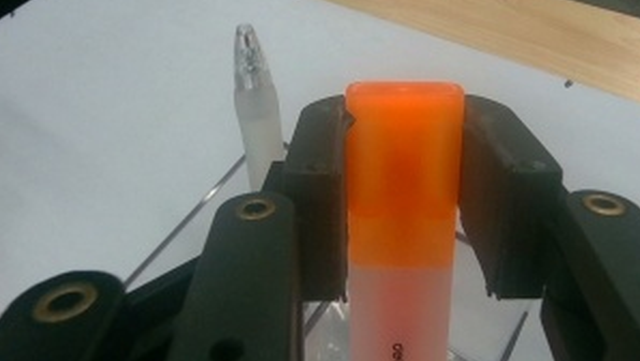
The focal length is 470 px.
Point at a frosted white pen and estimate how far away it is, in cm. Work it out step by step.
Location: (254, 87)
Edge pixels: (238, 109), (278, 102)
Span in the image = √((278 − 238)² + (109 − 102)²) = 41 px
Real span ≈ 1.1 cm
Distance from the camera = focal length × real span ÷ span in the image = 470 × 1.1 ÷ 41 = 12.6 cm
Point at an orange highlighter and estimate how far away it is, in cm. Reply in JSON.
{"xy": [409, 112], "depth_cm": 9.5}
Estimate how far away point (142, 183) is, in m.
0.257
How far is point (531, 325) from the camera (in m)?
0.195
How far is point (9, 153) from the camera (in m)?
0.281
